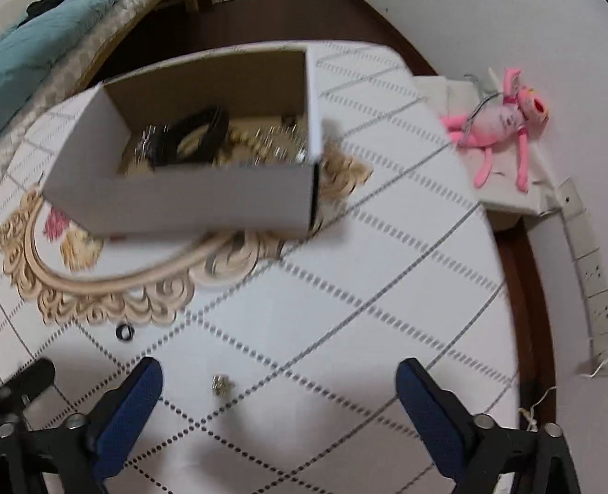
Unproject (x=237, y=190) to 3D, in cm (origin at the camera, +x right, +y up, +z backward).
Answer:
(-3.4, 3.0, -14.4)

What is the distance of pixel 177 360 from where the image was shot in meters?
0.152

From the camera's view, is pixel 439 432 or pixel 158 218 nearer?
pixel 439 432

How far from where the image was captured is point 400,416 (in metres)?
0.142

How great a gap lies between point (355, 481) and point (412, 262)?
14.4cm

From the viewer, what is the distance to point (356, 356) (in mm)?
157

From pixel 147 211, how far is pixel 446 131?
0.261m

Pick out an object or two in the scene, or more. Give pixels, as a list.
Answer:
- small ring (125, 332)

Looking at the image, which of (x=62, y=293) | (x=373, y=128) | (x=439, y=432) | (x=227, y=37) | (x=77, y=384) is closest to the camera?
(x=439, y=432)

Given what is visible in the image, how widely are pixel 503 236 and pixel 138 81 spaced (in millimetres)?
870

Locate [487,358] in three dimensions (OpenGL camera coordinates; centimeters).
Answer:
(12.7, -7.0, -15.5)

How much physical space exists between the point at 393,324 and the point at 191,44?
1577 mm

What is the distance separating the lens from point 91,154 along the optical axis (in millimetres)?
172

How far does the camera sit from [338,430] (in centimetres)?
13.9

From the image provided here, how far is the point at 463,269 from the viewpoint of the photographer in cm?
18.0

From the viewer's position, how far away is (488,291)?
17.4cm

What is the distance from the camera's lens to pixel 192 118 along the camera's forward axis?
206 millimetres

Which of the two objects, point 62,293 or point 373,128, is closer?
point 62,293
